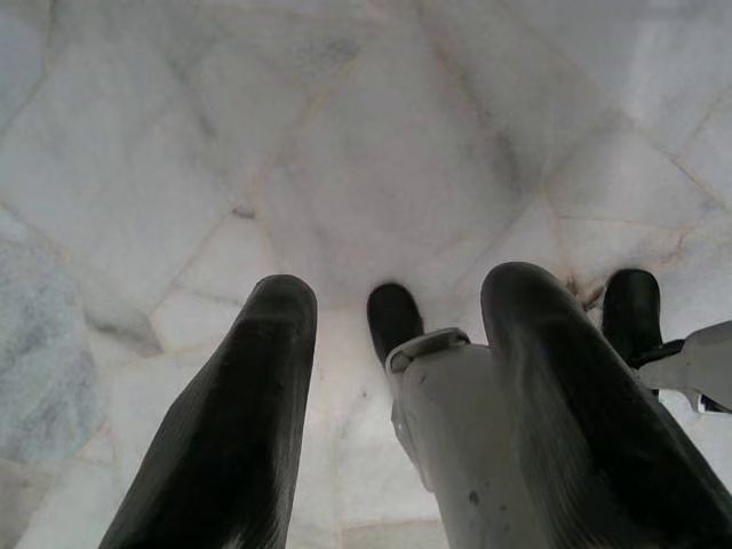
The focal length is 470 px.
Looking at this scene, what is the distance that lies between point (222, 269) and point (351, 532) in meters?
0.421

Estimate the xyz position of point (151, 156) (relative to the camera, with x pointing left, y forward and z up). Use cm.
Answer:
(30.4, 64.0, 16.2)

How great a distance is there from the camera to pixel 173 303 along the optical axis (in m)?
0.655

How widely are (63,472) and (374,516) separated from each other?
0.462 m

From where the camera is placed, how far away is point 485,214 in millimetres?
635

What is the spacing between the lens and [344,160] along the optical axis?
0.633 metres

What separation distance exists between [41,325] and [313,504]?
46.9 cm

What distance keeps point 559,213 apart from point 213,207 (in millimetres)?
476

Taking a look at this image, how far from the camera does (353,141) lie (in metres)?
0.631

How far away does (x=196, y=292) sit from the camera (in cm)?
65.3

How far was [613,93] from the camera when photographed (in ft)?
2.038

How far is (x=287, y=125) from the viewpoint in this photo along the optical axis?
2.071 feet

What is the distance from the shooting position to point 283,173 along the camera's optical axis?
0.636m

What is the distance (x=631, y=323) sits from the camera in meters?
0.618

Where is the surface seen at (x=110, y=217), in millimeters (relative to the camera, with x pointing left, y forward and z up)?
(366, 648, 78)

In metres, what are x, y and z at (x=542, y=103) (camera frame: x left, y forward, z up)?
(-0.230, 0.623, 0.228)

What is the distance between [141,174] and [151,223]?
2.72 inches

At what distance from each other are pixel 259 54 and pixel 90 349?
47.8 centimetres
